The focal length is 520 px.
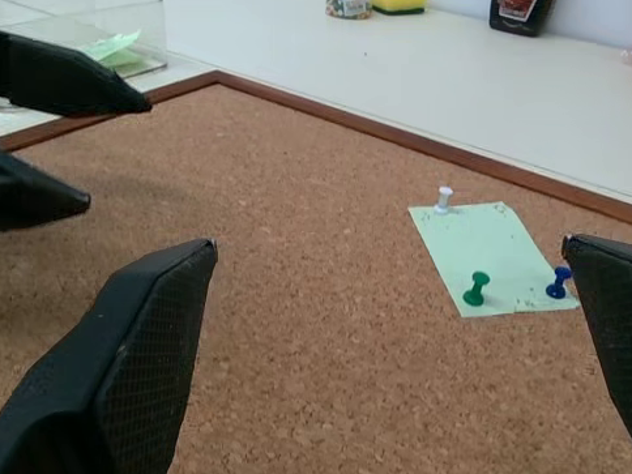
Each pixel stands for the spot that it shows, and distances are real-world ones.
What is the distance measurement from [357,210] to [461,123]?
0.166 meters

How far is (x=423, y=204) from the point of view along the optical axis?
261 millimetres

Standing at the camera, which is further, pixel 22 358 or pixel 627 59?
pixel 627 59

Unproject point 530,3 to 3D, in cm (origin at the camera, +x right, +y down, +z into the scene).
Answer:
(26.6, -28.9, 60.2)

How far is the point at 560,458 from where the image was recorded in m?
0.148

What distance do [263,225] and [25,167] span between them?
0.318 feet

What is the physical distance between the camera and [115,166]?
27.4 cm

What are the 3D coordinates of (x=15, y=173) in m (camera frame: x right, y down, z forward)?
(-0.104, -0.022, 0.180)

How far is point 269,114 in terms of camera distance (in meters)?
0.346

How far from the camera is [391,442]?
0.151 metres

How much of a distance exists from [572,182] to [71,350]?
313 millimetres

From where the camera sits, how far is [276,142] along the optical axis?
1.014 feet

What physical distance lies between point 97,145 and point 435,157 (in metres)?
0.198

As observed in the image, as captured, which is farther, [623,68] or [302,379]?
[623,68]

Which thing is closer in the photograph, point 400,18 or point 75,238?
point 75,238

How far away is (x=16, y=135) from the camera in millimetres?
303

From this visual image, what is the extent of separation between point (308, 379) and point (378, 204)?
115 millimetres

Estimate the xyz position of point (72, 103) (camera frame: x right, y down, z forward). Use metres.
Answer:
(-0.104, -0.057, 0.219)

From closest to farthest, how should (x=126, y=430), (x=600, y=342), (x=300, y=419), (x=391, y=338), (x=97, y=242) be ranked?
(x=126, y=430) < (x=600, y=342) < (x=300, y=419) < (x=391, y=338) < (x=97, y=242)

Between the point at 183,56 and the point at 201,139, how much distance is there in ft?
0.661

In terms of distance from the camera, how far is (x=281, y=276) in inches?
8.22

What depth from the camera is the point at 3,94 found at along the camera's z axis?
0.709 ft

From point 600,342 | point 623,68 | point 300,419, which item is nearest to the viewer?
point 600,342
